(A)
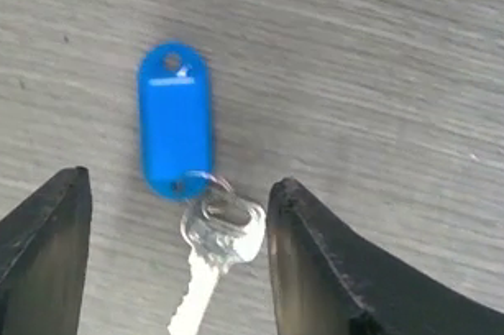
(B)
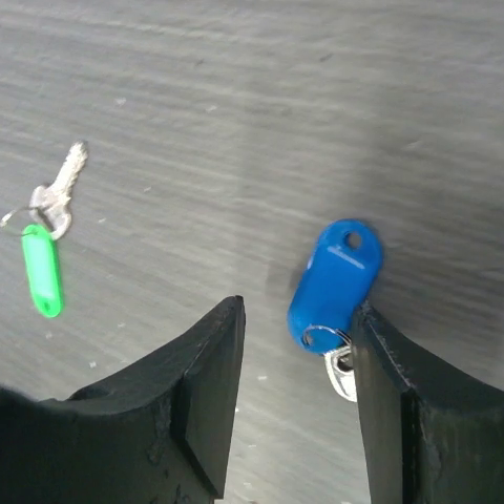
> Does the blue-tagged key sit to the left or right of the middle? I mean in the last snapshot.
Right.
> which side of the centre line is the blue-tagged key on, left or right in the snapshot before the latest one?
Left.
